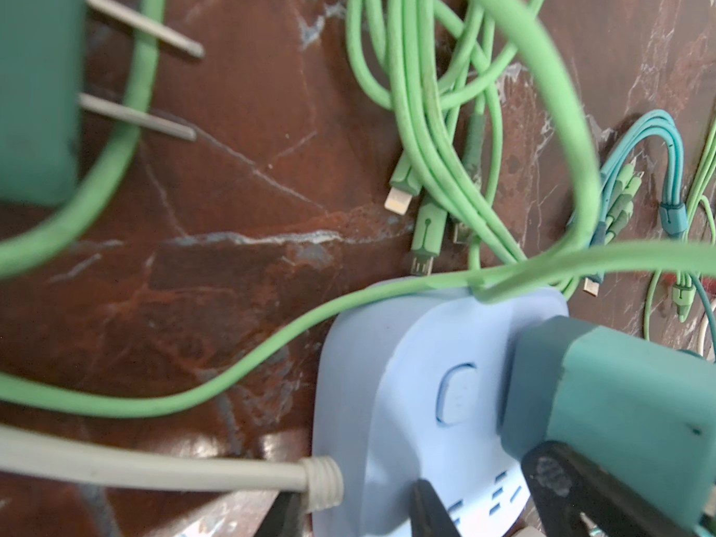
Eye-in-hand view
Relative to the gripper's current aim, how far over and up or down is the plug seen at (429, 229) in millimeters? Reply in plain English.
To face the plug seen at (429, 229) head-on, the hand should translate 24 mm to the right and 57 mm up.
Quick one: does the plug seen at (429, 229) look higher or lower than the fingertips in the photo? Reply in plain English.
In the photo, the plug seen at (429, 229) appears higher than the fingertips.
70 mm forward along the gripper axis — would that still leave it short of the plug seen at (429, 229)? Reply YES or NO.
NO.
